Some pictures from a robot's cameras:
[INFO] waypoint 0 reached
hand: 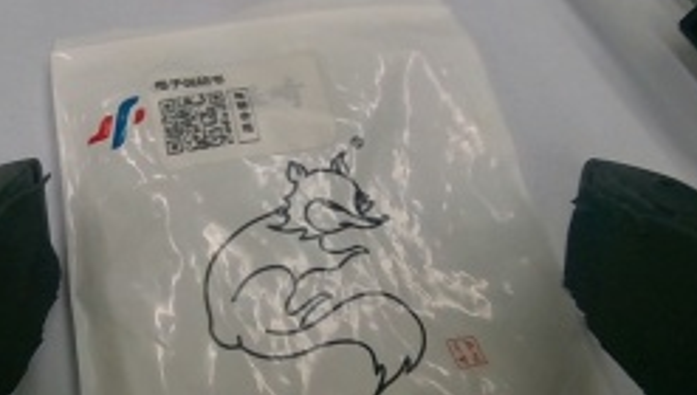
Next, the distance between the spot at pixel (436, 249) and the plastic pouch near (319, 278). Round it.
approx. 2cm
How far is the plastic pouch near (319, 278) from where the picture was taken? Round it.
approx. 10cm
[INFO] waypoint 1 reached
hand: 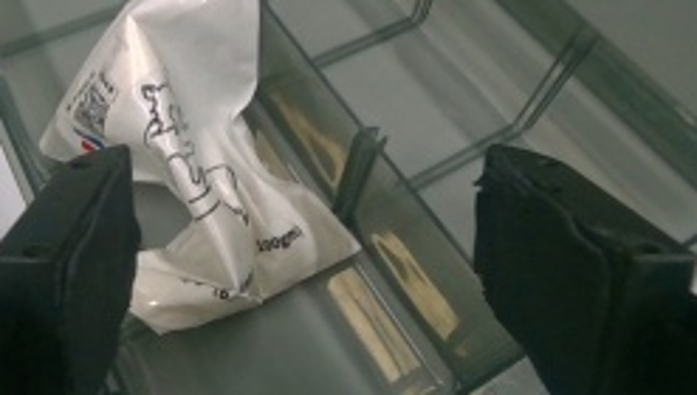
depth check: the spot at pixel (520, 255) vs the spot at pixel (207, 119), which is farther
the spot at pixel (207, 119)
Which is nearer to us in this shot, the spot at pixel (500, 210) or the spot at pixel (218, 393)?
the spot at pixel (500, 210)
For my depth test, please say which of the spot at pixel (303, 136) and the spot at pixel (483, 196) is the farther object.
the spot at pixel (303, 136)
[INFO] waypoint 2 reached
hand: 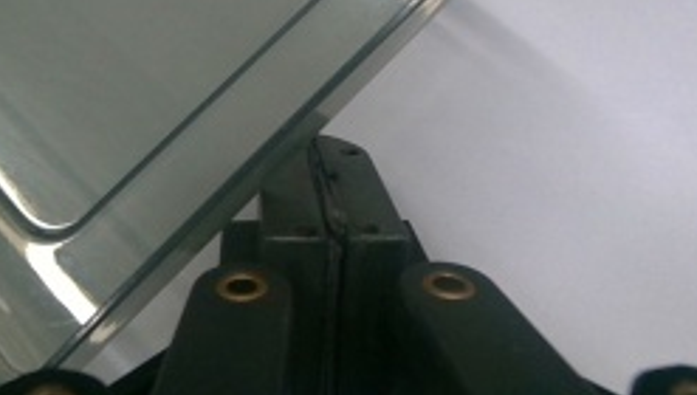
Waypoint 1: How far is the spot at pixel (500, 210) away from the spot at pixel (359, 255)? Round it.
approx. 6cm
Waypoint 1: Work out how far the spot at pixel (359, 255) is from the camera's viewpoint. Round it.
approx. 16cm
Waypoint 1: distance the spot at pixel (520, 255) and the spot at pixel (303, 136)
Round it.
approx. 8cm
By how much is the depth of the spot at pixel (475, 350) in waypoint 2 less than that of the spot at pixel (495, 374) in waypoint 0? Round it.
4cm
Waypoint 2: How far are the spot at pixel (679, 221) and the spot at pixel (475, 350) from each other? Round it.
approx. 8cm
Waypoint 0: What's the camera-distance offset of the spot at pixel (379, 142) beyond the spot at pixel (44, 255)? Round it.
approx. 3cm
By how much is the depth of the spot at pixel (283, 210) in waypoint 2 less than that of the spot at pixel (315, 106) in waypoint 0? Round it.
3cm
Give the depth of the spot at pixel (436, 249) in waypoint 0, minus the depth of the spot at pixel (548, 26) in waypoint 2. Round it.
-3cm
